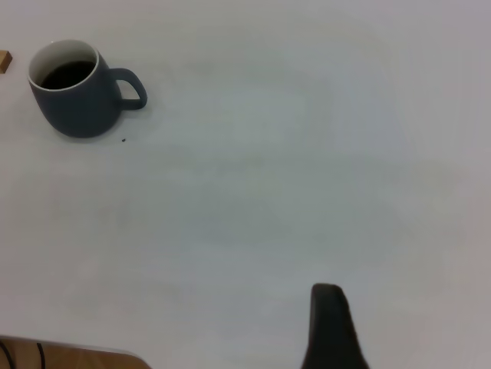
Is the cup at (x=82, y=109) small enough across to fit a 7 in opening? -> yes
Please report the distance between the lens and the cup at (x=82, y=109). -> about 54.6 cm
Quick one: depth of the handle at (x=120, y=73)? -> about 55.9 cm
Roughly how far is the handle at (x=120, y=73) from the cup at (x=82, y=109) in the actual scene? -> about 6.2 cm
